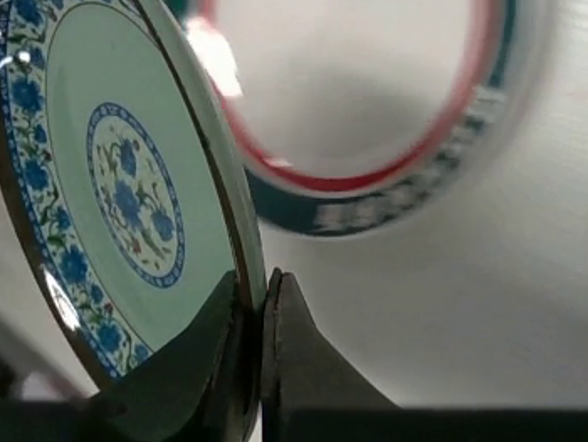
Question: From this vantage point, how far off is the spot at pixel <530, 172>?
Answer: Around 0.261 m.

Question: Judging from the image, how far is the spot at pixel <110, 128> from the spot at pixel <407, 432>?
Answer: Around 0.161 m.

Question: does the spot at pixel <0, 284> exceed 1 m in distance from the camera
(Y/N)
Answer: N.

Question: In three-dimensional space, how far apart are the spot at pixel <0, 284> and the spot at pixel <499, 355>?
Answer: Around 0.413 m.

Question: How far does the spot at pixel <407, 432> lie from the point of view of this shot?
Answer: Around 0.033 m.

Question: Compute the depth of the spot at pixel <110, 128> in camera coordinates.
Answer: Around 0.179 m.

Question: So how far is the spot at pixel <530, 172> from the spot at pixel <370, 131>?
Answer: Around 0.075 m.

